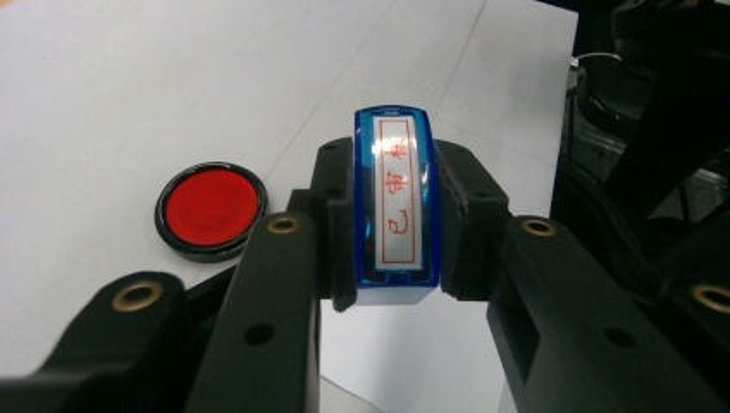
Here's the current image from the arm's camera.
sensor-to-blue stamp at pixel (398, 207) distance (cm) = 10
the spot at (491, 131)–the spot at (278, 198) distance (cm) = 19
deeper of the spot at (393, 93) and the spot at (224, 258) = spot at (393, 93)
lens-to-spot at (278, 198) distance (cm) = 26
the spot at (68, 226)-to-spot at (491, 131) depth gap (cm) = 9
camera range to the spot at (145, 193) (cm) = 25
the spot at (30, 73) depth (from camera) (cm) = 29
